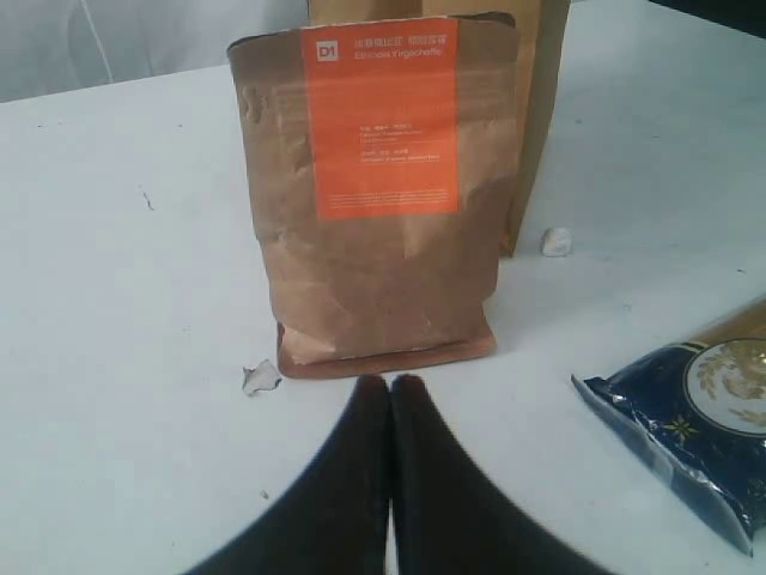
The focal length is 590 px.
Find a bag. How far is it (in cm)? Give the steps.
Location: (378, 125)
Edges: (253, 209), (512, 181)
Apparent span = √((512 - 253)² + (209 - 181)²) = 261 px
Real span ≈ 11.6 cm
Depth = focal length × real span / apparent span = 590 × 11.6 / 261 = 26.2 cm
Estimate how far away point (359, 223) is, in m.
0.264
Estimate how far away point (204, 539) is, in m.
0.253
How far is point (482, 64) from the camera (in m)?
0.238
